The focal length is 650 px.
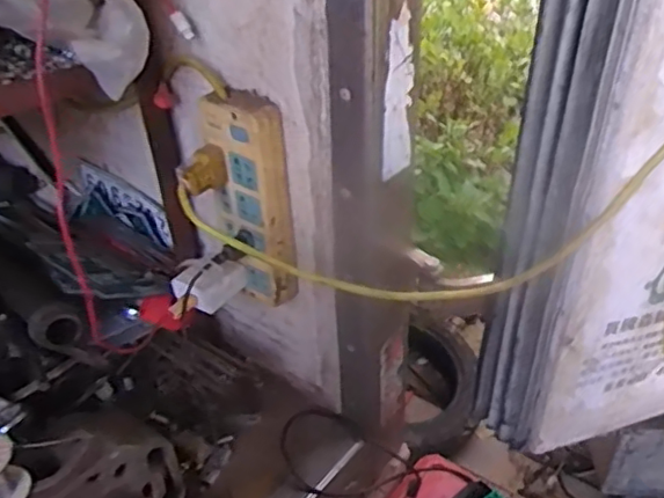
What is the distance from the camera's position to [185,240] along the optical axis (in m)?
0.77

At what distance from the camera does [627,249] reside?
587 millimetres

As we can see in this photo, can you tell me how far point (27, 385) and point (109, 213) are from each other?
0.26 metres

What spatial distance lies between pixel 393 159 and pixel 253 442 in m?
0.41

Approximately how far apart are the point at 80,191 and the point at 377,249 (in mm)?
491

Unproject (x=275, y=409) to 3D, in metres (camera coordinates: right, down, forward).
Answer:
(-0.071, 0.210, 0.866)

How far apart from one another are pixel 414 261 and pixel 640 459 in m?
0.57

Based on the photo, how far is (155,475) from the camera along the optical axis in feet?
2.25

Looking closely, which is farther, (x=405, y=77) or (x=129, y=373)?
(x=129, y=373)

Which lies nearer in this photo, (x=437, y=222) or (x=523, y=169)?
(x=523, y=169)

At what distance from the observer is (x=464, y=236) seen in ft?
3.27

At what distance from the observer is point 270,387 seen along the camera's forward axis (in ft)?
2.87

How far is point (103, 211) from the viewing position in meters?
0.95

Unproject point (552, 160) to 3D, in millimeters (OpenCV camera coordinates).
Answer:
(198, -80, 570)

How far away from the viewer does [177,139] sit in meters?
0.76

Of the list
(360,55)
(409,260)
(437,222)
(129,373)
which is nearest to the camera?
(360,55)

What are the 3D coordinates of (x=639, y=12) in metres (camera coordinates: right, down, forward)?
(0.225, -0.174, 0.460)

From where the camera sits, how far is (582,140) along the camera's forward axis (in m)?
0.54

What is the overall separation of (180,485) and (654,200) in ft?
1.85

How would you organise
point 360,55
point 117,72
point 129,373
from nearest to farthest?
point 360,55, point 117,72, point 129,373

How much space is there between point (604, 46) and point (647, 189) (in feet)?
0.45

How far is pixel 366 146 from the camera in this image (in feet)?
2.01
